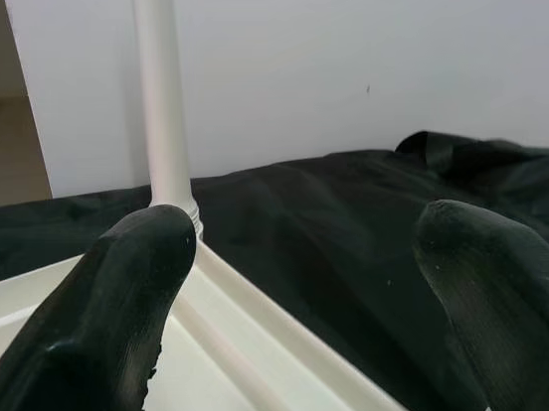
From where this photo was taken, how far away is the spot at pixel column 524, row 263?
66 millimeters

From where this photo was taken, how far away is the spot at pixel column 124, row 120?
525 millimeters

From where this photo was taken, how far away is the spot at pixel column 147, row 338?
76 millimeters

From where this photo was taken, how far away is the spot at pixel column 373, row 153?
706 millimeters

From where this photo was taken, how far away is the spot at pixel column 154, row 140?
366 millimeters

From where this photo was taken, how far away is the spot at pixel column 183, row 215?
98 millimeters

